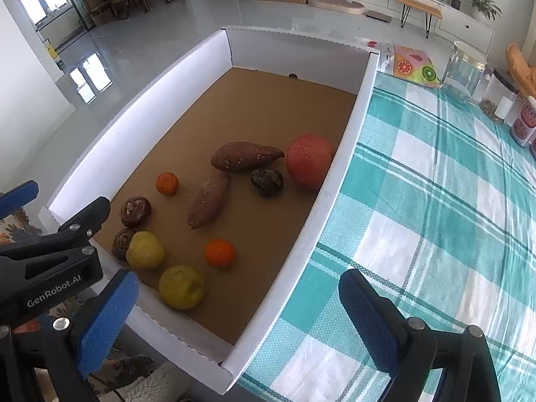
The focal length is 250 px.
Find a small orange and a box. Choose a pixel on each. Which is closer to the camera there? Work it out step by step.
Small orange: at (218, 251), depth ≈ 27.1 cm
Box: at (110, 163), depth ≈ 32.5 cm
Depths: 27.1 < 32.5
Closer: small orange
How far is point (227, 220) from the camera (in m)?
0.308
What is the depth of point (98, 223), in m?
0.143
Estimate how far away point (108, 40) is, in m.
2.485
